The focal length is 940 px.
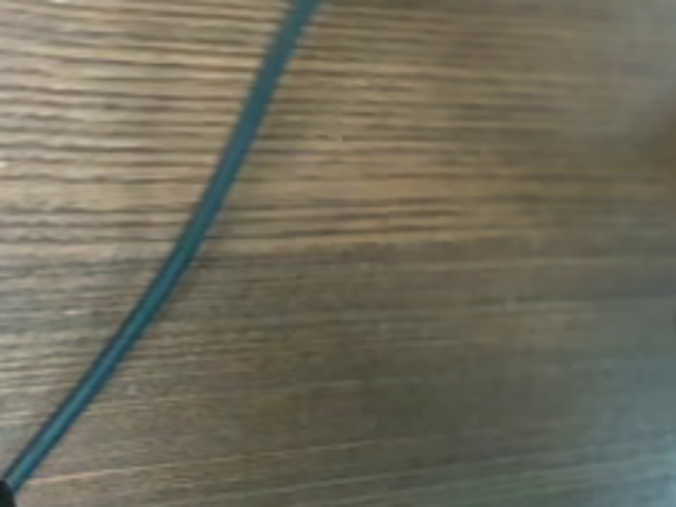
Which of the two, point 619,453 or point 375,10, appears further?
point 619,453

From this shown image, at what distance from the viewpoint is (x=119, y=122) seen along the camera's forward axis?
190 millimetres

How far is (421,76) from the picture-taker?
7.98 inches

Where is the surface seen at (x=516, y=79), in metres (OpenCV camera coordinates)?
(0.041, -0.040, 0.208)

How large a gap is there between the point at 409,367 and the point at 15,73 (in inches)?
4.05

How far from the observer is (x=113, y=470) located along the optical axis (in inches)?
8.10

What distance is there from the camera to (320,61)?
19.7 centimetres

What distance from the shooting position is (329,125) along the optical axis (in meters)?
0.200

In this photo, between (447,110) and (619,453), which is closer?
(447,110)

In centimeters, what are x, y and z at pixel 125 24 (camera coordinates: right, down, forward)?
(-4.0, -4.4, 18.6)

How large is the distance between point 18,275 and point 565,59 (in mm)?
125

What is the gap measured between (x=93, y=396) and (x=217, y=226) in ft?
0.136

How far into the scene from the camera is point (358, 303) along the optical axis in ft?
0.693

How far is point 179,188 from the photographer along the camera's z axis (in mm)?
196

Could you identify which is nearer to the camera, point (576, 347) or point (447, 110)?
point (447, 110)

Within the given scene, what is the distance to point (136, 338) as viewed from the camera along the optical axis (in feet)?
0.643

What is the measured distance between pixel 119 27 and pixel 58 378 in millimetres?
71

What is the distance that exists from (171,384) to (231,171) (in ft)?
0.153

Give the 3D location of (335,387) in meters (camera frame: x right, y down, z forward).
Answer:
(0.000, 0.030, 0.214)

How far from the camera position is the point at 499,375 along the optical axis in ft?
0.735

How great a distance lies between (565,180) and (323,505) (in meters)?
0.094
